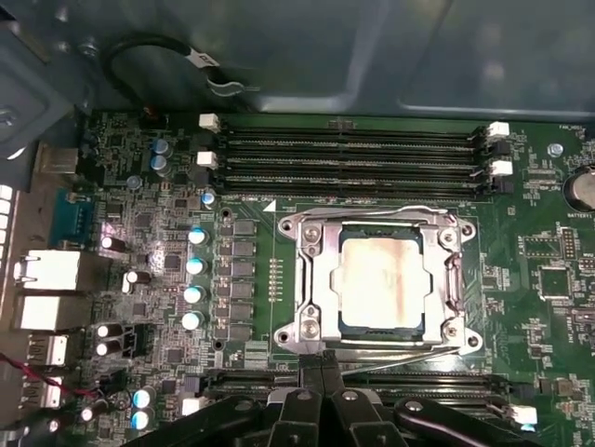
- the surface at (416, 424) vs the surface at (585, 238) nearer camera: the surface at (416, 424)
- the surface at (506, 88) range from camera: 17.7 centimetres
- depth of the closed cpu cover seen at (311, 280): 18.3 centimetres
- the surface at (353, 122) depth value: 20.2 centimetres
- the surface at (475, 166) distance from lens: 19.3 centimetres
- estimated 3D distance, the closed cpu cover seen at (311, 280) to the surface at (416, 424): 8.9 centimetres
